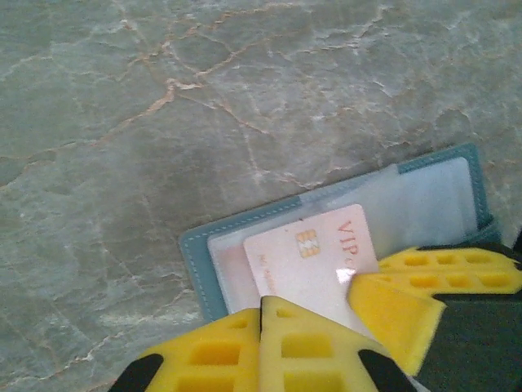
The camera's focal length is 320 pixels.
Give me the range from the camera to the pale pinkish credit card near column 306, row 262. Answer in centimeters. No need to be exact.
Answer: Looks like 14 cm.
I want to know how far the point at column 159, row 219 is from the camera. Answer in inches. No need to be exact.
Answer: Its depth is about 6 in.
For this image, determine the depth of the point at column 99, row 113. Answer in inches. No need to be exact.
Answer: Maybe 5 in.
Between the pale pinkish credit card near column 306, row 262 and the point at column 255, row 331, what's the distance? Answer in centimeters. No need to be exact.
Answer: About 8 cm.
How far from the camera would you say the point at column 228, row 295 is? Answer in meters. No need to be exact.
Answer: Roughly 0.15 m.
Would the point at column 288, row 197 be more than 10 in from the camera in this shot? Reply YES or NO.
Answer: NO
